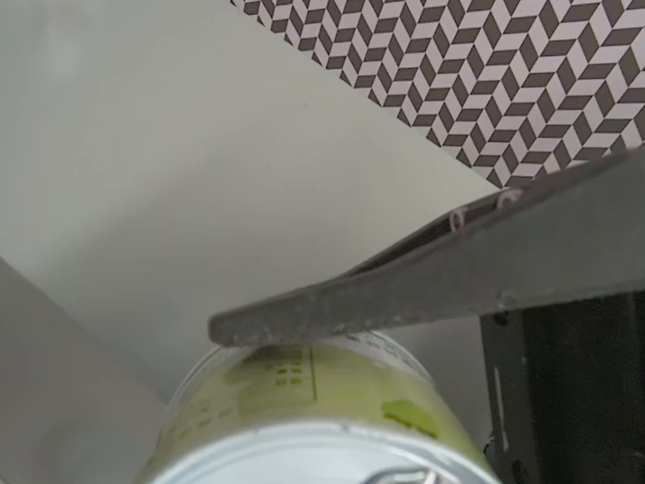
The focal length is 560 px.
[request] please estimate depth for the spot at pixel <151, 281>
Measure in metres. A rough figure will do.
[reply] It's about 0.21 metres away.
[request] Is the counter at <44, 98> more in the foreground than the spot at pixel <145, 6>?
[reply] Yes
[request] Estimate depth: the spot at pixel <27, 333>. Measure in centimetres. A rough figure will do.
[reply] Around 23 centimetres.
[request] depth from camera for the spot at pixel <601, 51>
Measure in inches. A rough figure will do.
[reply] Its depth is about 27 inches.
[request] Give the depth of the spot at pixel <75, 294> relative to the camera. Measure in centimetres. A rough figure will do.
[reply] It's roughly 20 centimetres from the lens.
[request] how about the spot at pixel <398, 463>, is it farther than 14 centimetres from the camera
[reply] No
